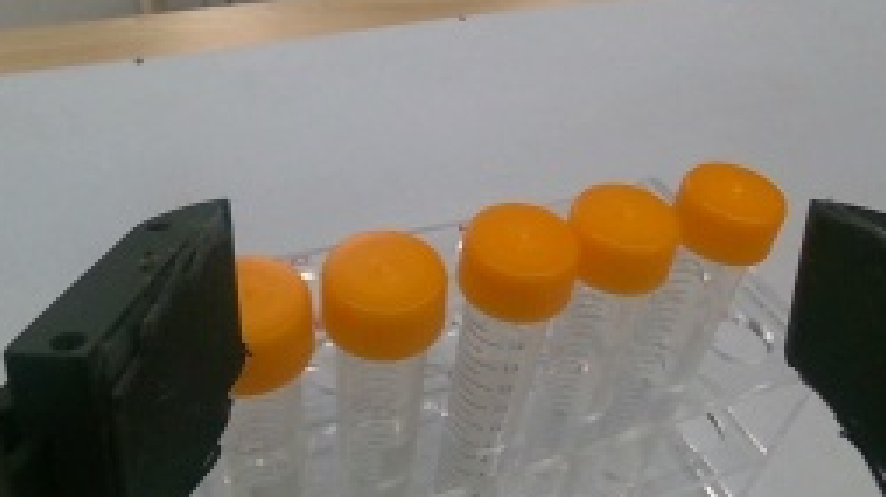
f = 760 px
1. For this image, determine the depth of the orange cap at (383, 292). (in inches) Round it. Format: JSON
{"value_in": 5}
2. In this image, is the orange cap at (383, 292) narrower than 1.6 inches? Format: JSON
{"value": true}
